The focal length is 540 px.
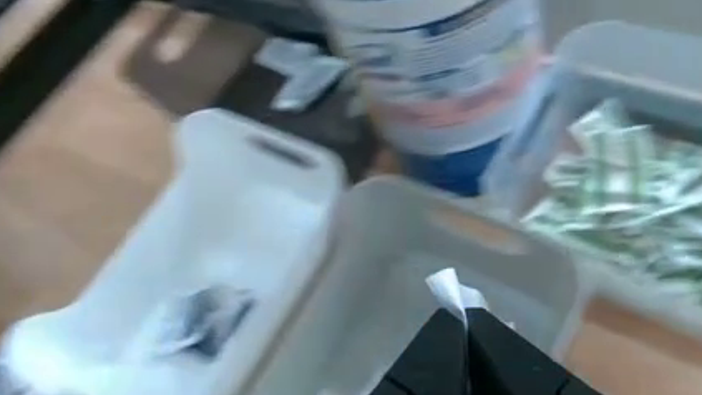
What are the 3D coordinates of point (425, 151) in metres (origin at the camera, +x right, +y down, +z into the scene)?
(0.043, -0.026, 0.307)

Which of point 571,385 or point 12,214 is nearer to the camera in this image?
point 571,385

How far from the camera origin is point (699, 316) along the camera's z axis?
255 millimetres

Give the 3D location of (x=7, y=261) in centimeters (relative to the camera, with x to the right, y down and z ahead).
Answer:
(-28.8, 5.5, 48.6)

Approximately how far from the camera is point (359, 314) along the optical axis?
1.106 feet

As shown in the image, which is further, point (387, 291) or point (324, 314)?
point (387, 291)

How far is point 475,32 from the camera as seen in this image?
0.236m

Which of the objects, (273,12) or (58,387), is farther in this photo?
(273,12)

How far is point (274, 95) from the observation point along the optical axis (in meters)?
0.472

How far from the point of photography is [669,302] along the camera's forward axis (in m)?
0.263

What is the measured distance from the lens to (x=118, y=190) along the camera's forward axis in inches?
19.17

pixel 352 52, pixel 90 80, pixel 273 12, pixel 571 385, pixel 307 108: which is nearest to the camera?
pixel 571 385

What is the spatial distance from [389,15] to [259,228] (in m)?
0.217

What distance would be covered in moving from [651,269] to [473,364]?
0.238 metres

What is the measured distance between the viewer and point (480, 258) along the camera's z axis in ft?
0.995

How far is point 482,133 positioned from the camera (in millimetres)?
287

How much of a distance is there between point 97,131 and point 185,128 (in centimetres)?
20.6

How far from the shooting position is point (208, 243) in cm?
40.8

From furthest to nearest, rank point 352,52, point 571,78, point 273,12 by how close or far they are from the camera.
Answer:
point 273,12, point 571,78, point 352,52

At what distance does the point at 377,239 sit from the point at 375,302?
44mm

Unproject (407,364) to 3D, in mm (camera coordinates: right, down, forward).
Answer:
(8, 24, 76)

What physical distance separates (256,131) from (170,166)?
0.521 feet

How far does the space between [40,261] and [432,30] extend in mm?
398
